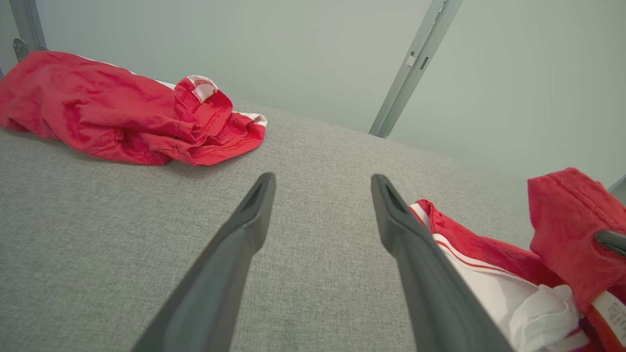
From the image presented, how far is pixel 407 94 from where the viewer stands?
28.27 inches

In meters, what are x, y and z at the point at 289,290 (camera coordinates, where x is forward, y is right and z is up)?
(0.182, -0.018, -0.094)

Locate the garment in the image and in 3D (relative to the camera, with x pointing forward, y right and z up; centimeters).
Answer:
(562, 210), at (18.1, 19.9, -3.4)

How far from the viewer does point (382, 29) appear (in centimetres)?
60.9

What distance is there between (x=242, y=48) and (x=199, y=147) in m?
0.51

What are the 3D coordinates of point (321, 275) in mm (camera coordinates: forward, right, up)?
(197, 7, -89)

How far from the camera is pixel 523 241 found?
31.4 centimetres

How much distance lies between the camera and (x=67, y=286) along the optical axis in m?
0.14

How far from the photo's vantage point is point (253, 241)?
0.08 metres

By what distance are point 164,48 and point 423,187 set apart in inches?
28.63

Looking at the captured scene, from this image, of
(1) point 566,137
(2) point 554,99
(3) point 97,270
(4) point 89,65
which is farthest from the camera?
(1) point 566,137

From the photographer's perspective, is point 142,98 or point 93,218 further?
point 142,98

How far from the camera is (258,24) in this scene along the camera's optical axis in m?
0.60

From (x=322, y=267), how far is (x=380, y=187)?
134mm

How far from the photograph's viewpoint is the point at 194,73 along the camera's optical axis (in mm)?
674

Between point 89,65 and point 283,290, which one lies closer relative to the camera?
point 283,290

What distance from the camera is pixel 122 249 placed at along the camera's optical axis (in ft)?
0.56

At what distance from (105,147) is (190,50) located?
0.54m
